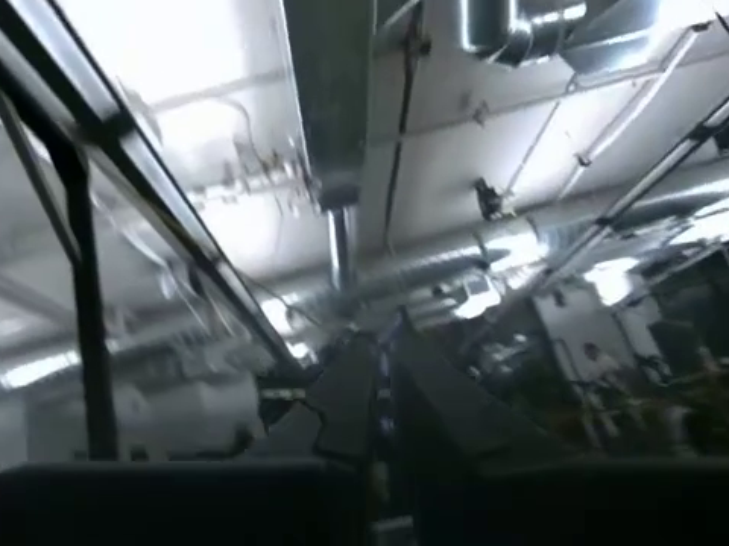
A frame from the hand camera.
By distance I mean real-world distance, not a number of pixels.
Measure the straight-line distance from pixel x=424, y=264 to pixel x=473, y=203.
Roughly 0.87 meters.
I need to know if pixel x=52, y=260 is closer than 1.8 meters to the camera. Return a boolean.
false
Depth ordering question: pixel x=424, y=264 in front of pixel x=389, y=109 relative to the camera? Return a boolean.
false
